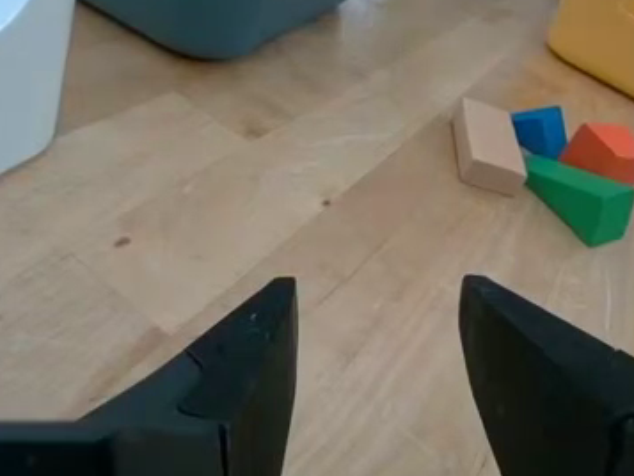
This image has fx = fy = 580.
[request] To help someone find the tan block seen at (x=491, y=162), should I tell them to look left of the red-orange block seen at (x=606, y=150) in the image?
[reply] yes
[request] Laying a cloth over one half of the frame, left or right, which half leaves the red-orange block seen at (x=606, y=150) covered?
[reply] right
